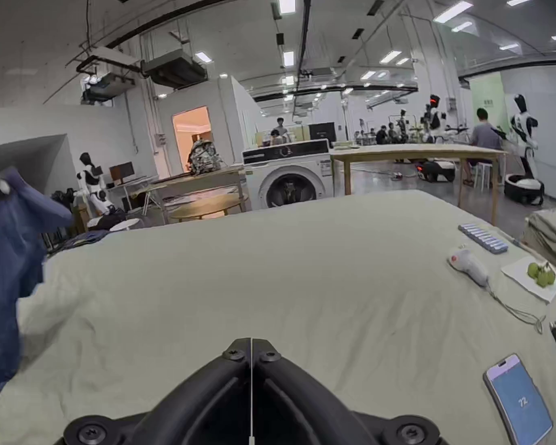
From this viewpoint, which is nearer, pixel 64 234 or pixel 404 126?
pixel 64 234

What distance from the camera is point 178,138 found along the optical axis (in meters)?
6.209

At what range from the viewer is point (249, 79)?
7.866 meters

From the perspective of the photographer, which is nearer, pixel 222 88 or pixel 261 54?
pixel 222 88

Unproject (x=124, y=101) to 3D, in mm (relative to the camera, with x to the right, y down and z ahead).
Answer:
(-4209, -3567, 4995)

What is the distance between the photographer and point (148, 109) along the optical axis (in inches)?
209.62

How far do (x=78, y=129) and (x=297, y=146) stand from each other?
548.2 cm

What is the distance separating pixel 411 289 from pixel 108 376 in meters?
0.587

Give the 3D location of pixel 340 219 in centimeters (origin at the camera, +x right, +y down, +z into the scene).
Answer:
(22.8, -1.4, 82.1)

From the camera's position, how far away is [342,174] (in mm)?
1647

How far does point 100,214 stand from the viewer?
130.93 inches

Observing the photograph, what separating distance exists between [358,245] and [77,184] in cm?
566.0

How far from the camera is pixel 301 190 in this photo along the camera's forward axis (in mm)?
1624

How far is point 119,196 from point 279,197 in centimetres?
523.2

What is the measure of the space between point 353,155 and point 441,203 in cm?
79.4

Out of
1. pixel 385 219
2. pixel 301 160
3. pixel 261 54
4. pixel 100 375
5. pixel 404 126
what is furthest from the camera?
pixel 261 54

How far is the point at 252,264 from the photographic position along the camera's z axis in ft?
1.956

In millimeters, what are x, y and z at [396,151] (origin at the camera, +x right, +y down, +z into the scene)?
(842, -508, 1459)

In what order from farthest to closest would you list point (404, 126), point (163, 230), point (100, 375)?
point (404, 126)
point (163, 230)
point (100, 375)

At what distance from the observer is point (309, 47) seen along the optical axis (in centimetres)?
708.6

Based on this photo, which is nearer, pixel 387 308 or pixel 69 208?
pixel 387 308

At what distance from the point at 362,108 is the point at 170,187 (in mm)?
8011

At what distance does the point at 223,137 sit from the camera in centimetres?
620.9
